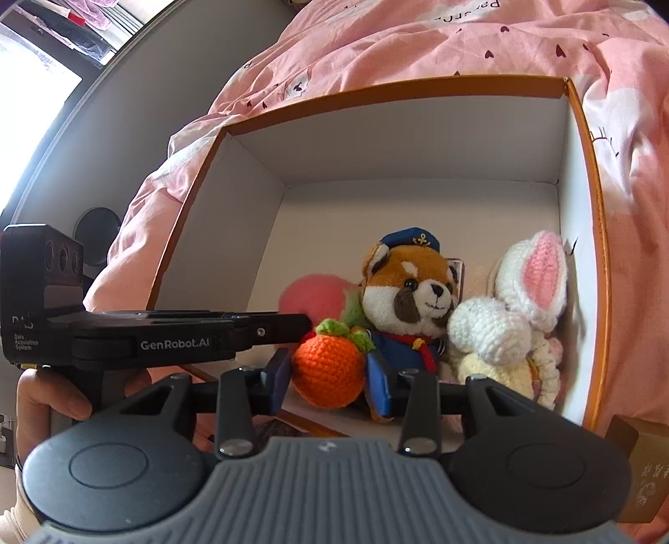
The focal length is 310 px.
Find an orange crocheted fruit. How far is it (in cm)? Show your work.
Pixel: (328, 365)
Edge pixels: (327, 408), (329, 336)
Apparent size = √((329 − 327)² + (408 − 336)²) = 72 px
Actual size ≈ 3.2 cm
Distance from the camera = focal length × actual size / apparent size = 310 × 3.2 / 72 = 13.8 cm
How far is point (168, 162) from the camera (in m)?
0.441
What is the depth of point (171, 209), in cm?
37.2
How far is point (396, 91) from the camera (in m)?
0.184
